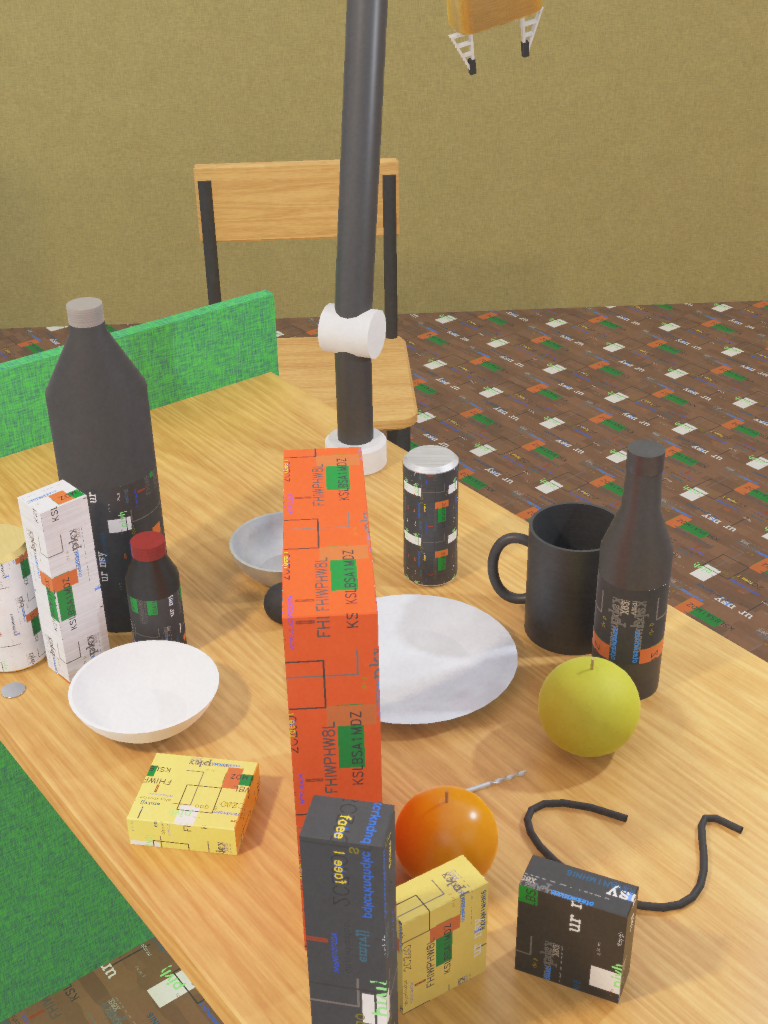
For my depth test, please say which of the bottle @ (154, 591) and the spot at (475, 845) is the farther object.
Answer:
The bottle @ (154, 591)
Using depth, how far is the spot at (475, 845) from the coin @ (13, 690)?
Answer:
Approx. 46.4 cm
Checking: how far is the mug @ (558, 574) from my camera right now?
Answer:
Approx. 114.7 cm
